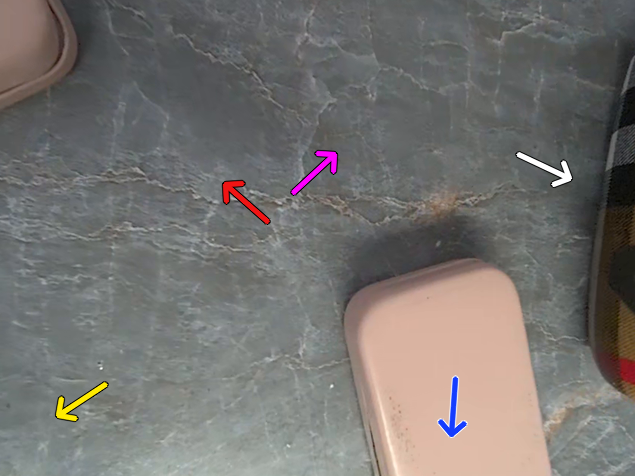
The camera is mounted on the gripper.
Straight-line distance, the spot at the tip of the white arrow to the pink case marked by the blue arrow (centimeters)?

12.4

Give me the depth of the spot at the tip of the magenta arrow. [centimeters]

21.1

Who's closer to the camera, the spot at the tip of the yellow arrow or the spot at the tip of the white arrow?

spot at the tip of the yellow arrow

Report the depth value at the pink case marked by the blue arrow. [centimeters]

19.0

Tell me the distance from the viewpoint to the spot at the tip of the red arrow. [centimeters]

20.3

